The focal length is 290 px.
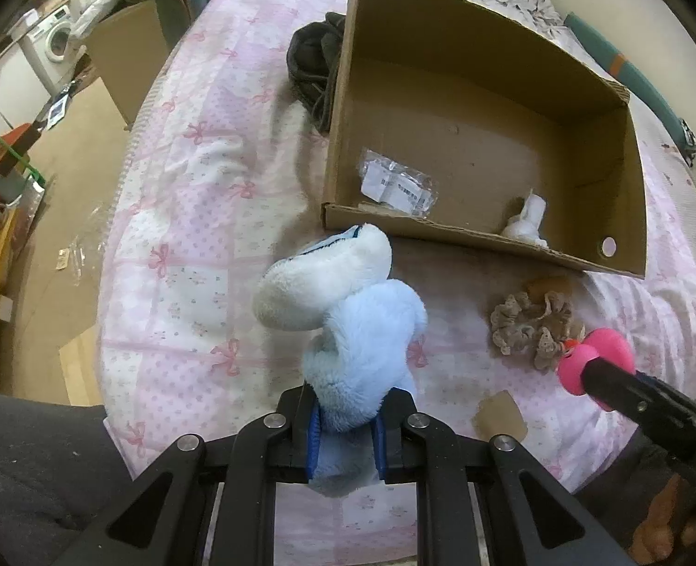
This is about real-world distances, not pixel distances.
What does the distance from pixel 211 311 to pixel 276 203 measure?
0.092m

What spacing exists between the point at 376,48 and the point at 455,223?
0.578 ft

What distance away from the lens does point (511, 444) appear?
6.0cm

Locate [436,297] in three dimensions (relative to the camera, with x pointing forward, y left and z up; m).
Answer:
(0.200, -0.063, -0.010)

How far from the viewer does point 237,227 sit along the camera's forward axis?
7.54 inches

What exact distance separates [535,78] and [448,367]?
0.277 meters

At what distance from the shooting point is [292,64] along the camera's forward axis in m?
0.225

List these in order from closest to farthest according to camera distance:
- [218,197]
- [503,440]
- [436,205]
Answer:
[503,440] < [218,197] < [436,205]

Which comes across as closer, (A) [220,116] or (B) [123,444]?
(B) [123,444]

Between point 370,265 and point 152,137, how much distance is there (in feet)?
0.966

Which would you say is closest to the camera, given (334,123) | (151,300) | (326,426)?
(326,426)

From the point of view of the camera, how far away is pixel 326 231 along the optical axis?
0.205m

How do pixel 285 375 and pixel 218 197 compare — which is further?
pixel 218 197

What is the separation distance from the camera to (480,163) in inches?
8.90

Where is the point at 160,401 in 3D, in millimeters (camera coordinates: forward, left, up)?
(146, 123, -77)

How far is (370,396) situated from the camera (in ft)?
0.264

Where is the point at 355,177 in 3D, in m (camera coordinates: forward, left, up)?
(0.216, -0.006, 0.083)

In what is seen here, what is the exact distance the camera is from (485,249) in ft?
0.679

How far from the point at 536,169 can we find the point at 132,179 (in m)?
0.420

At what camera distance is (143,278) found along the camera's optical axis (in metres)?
0.174

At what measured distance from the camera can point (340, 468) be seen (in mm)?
84

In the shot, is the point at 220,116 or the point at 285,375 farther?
the point at 220,116

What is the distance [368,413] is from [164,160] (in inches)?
10.71
